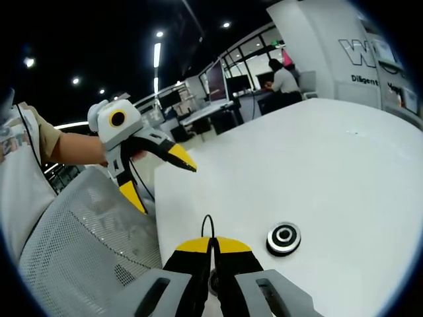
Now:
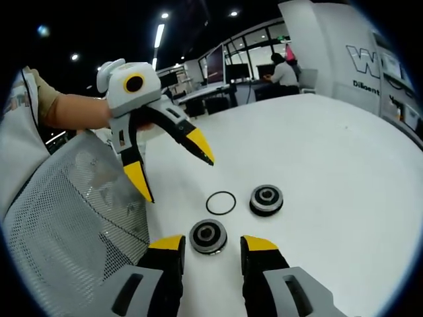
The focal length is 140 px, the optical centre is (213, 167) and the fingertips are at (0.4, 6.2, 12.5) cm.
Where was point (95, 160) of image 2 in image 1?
[101, 195]
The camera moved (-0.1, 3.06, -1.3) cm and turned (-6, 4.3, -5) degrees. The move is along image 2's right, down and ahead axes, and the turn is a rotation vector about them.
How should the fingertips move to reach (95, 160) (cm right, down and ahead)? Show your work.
Match in image 1: (101, 195)
Lens distortion: too large to triangulate
Depth by eye ≈ 19.8 cm
Right of the camera ≈ -22.6 cm
Down from the camera ≈ -1.2 cm
From the fingertips = (right, down, depth) − fingertips = (-22.6, -1.2, 19.8) − (0.4, 6.2, 12.5) = (-23.0, -7.4, 7.3) cm
Would the fingertips close on that exact spot? no
